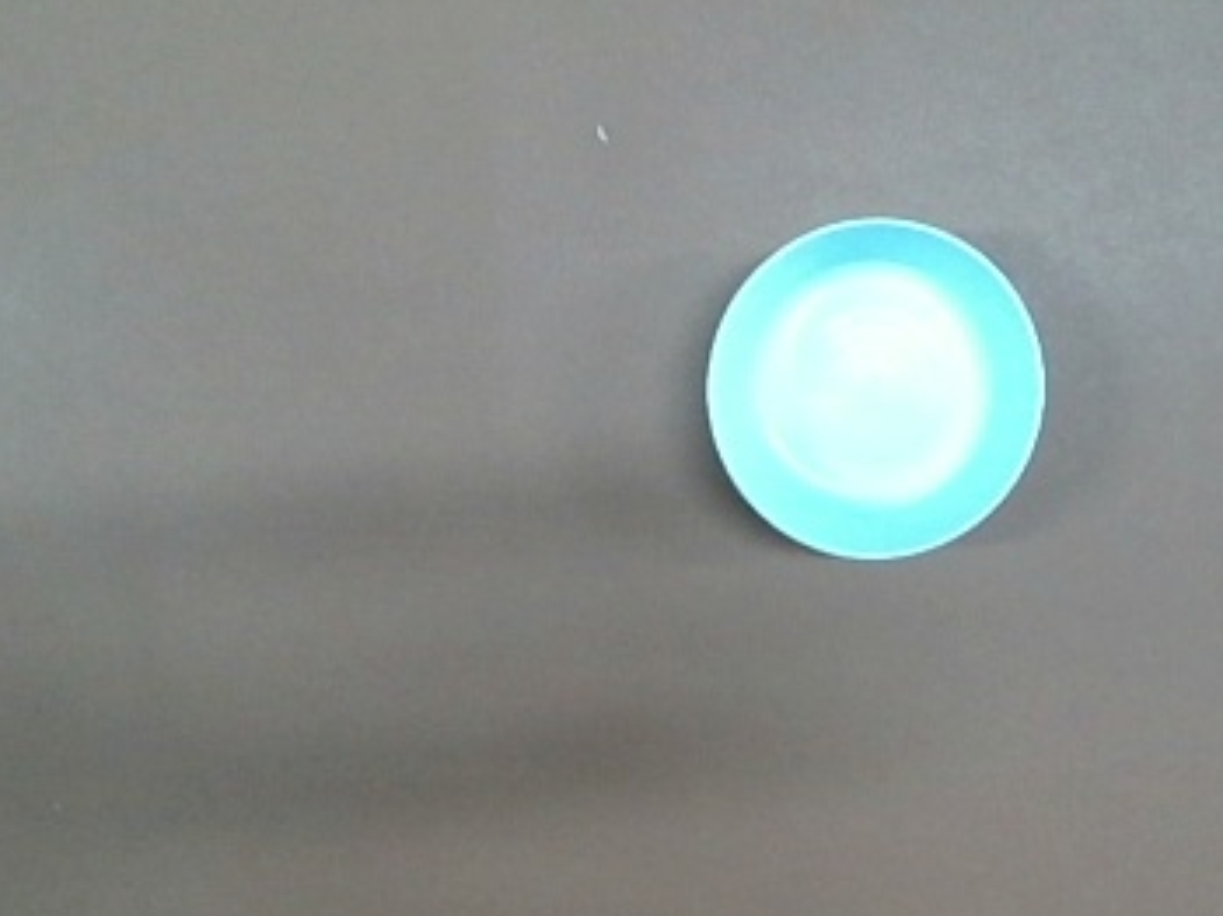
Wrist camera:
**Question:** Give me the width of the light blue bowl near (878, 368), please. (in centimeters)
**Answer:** 12.2cm

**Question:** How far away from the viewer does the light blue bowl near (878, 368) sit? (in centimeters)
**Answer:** 51.4cm

